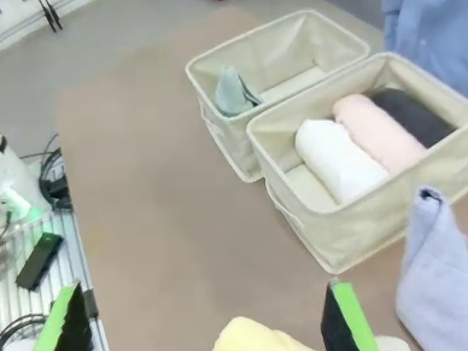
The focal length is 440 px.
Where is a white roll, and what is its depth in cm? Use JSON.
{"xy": [335, 159], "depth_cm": 61.5}
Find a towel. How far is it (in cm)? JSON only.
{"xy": [443, 306], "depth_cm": 41.2}
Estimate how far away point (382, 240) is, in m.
0.567
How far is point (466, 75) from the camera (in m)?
0.588
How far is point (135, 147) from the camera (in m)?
0.911
